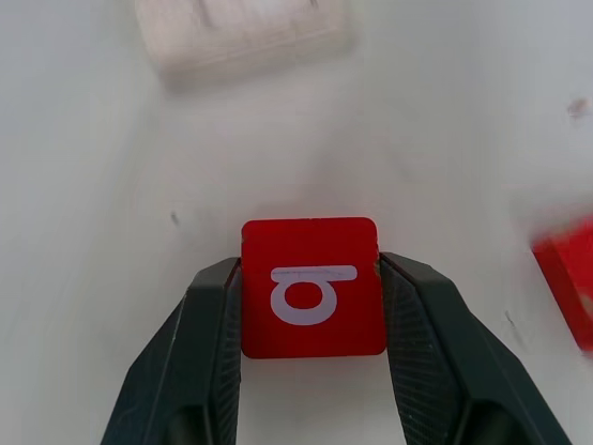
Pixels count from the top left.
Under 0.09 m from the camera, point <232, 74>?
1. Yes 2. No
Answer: 2. No
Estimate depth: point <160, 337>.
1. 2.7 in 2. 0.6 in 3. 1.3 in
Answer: 1. 2.7 in
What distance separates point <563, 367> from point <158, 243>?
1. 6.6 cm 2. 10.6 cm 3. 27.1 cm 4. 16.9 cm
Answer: 2. 10.6 cm
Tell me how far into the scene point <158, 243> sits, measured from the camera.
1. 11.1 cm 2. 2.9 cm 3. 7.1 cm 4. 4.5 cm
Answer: 1. 11.1 cm
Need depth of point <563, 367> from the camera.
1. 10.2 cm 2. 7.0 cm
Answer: 1. 10.2 cm
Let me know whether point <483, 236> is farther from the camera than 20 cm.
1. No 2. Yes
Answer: 1. No
